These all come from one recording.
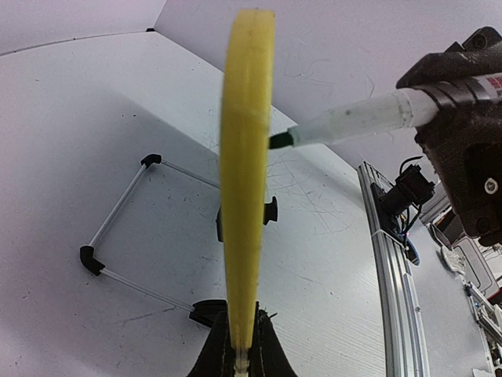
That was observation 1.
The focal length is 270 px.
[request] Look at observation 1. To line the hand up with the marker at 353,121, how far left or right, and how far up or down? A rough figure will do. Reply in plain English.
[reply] For the TCP to aim directly at the marker at 353,121, the required in-plane correction is 25 millimeters right and 75 millimeters up.
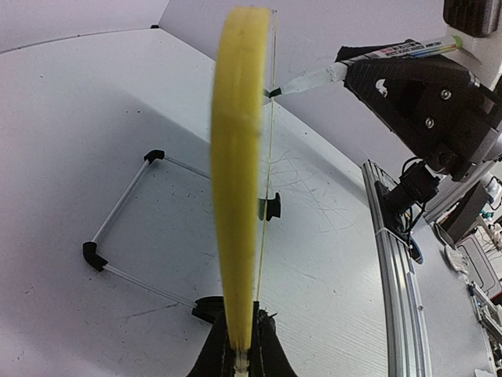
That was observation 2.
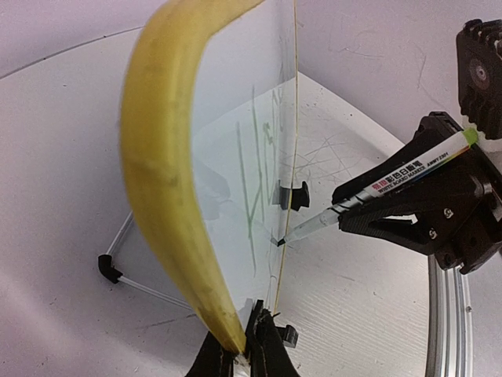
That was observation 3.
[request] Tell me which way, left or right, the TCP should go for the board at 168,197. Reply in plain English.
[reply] To center on the board at 168,197, the arm must translate left.
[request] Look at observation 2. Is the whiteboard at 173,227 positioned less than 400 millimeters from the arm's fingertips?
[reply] Yes
